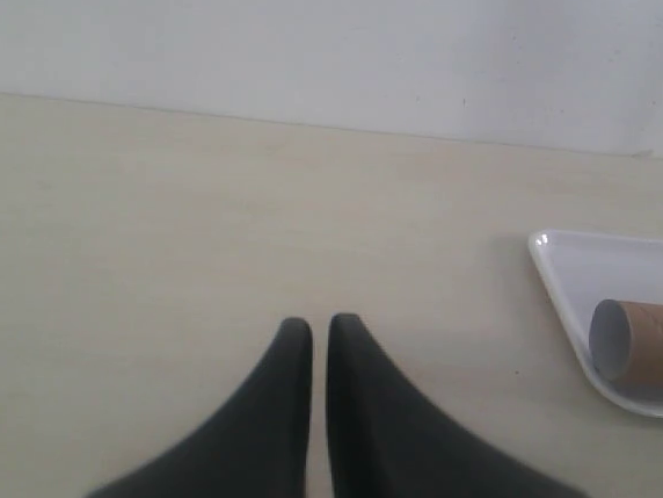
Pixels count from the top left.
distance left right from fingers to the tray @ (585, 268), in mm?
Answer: right by 216mm
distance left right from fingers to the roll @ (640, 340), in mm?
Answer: right by 186mm
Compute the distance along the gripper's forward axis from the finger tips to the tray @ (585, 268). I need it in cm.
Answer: 33.0cm
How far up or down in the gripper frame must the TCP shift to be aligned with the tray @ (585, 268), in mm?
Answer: down by 122mm
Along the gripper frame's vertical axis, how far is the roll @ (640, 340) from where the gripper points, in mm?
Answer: down by 107mm
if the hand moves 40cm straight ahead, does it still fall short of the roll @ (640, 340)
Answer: no
